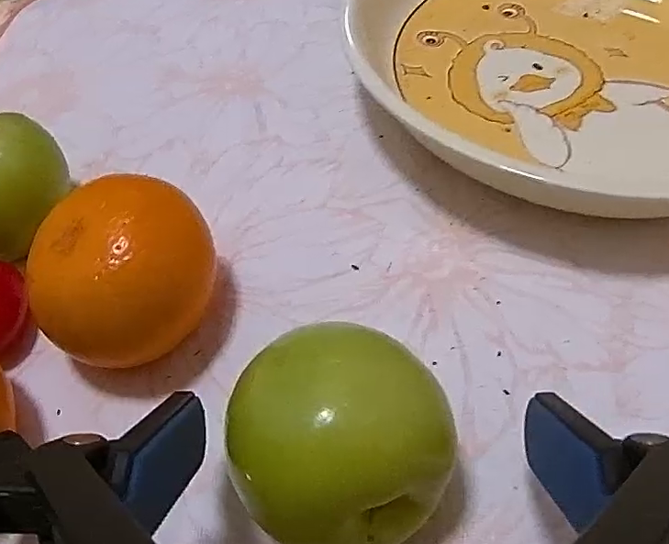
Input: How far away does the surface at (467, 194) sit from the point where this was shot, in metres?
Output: 0.230 metres
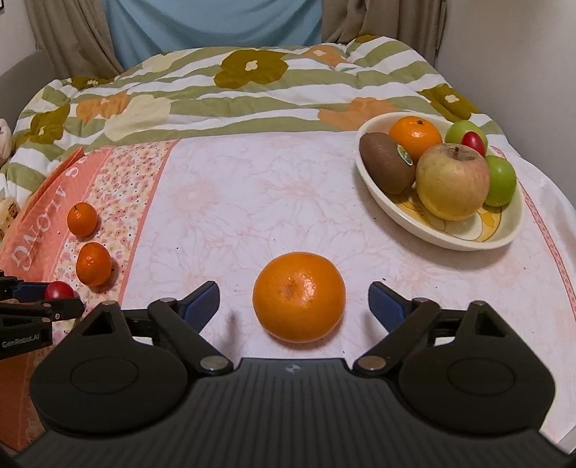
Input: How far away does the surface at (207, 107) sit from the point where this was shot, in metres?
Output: 0.691 metres
